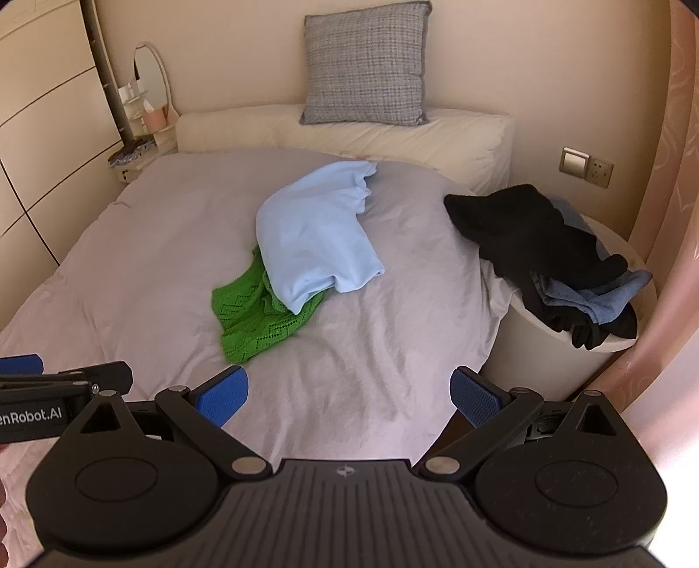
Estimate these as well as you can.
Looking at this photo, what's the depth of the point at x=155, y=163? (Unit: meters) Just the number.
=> 1.261
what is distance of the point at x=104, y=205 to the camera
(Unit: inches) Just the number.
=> 65.9
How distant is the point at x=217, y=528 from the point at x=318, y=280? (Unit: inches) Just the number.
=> 21.0
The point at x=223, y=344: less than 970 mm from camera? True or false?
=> true
